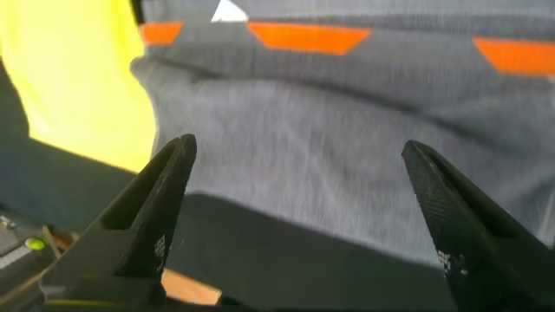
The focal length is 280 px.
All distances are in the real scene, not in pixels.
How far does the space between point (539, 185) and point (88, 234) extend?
251 mm

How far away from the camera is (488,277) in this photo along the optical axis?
0.244ft

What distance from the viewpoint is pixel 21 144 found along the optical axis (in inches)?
19.31

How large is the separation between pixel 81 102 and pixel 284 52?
0.971 ft

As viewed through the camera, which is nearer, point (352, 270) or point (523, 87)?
point (523, 87)

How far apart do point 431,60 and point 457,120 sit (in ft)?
0.145

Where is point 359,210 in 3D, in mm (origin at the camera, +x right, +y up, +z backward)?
(74, -45, -249)

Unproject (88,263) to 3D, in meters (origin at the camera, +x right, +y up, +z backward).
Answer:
(-0.045, -0.025, -0.068)

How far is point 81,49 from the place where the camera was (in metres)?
0.320

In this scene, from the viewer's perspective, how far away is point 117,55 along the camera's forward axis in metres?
0.298

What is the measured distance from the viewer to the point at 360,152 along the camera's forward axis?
0.227m

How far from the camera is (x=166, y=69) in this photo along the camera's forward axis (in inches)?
10.82

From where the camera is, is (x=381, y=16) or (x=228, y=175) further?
(x=228, y=175)

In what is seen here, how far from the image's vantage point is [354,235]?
0.256 m

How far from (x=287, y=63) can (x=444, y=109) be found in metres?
0.118

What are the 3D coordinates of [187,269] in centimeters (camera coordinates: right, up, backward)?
(-13.3, -16.8, -42.5)

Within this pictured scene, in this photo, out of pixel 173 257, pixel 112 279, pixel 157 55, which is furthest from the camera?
pixel 173 257

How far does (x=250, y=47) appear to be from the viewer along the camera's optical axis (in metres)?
0.230

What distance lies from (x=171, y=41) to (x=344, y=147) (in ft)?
0.609

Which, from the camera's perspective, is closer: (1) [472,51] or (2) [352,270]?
(1) [472,51]

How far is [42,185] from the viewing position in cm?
51.8

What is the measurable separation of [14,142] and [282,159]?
1.740ft

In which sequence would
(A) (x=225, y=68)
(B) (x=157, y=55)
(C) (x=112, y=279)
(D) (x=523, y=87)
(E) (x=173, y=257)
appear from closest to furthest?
(C) (x=112, y=279) → (D) (x=523, y=87) → (A) (x=225, y=68) → (B) (x=157, y=55) → (E) (x=173, y=257)
